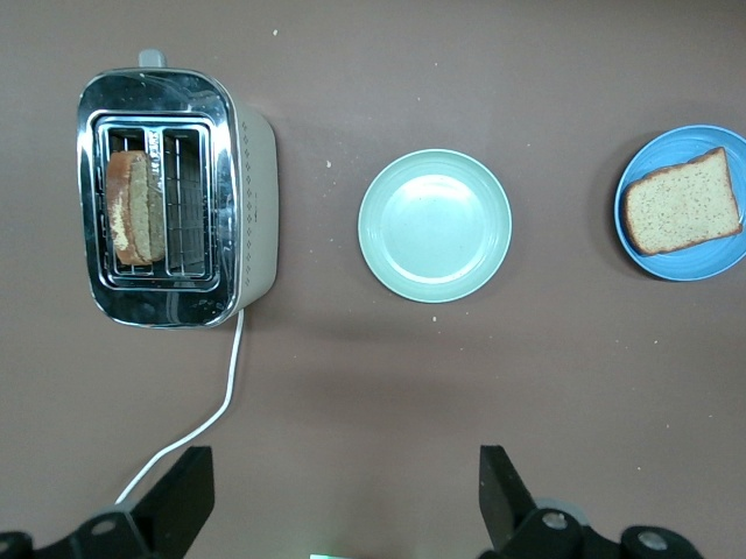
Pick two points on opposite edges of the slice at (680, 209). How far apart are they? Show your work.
Physical size ≈ 10.8 cm
Edge pixels: (669, 166), (690, 246)
Size in the image = √((690 - 669)² + (246 - 166)²) = 83 px
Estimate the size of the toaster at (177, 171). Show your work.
Physical size ≈ 24.2 cm
Edge pixels: (173, 69), (184, 326)
Size in the image = √((184 - 173)² + (326 - 69)²) = 257 px
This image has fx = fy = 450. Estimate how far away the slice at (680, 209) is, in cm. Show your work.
Depth = focal length × physical size / size in the image = 450 × 10.8 / 83 = 58.6 cm
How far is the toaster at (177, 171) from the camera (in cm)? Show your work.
Depth = focal length × physical size / size in the image = 450 × 24.2 / 257 = 42.4 cm
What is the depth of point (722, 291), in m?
0.616
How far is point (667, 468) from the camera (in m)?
0.658
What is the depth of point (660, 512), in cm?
66.9
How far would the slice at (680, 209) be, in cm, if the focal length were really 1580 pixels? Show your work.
Depth = focal length × physical size / size in the image = 1580 × 10.8 / 83 = 205.6 cm
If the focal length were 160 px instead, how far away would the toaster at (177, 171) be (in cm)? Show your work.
Depth = focal length × physical size / size in the image = 160 × 24.2 / 257 = 15.1 cm
